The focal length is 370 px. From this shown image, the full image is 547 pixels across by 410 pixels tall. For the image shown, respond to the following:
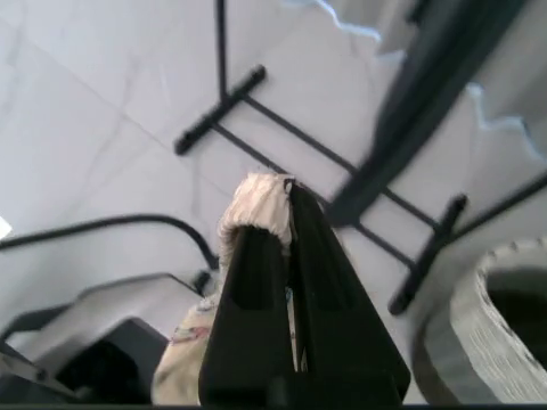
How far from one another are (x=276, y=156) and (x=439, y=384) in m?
0.68

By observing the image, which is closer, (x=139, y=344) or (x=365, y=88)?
(x=139, y=344)

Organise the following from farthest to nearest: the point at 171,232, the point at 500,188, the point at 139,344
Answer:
1. the point at 500,188
2. the point at 171,232
3. the point at 139,344

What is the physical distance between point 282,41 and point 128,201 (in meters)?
0.76

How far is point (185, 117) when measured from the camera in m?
1.10

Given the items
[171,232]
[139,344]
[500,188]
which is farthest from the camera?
[500,188]

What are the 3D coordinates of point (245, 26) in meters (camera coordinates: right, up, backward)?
(-0.099, 0.625, -1.283)

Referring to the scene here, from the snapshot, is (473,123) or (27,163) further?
(473,123)

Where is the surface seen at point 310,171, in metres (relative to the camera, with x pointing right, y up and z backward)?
(0.104, 0.096, -1.069)

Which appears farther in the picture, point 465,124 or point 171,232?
point 465,124

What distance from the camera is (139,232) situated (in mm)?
936

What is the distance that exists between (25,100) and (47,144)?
0.589ft

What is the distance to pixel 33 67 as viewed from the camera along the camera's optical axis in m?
1.11

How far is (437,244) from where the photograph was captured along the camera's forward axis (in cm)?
94.0

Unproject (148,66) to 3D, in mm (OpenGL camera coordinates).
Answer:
(-404, 449, -1166)

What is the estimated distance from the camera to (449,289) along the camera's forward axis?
969 mm

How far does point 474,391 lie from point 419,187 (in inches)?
23.31

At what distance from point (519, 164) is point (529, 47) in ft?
1.09

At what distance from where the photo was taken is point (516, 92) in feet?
3.57

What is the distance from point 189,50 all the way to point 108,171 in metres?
0.51

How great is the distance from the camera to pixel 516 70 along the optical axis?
1078mm

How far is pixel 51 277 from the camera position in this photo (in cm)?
86.0

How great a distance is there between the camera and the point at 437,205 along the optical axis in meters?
1.07
